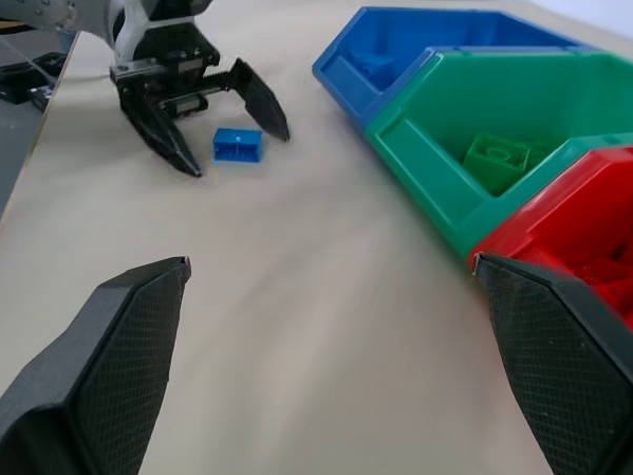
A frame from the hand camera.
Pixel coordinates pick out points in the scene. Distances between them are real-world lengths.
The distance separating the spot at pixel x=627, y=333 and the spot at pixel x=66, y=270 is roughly 0.23 metres.
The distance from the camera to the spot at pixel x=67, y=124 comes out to 0.33 metres.
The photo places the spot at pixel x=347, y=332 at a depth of 0.19 metres.
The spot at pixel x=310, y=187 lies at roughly 0.28 metres from the camera.
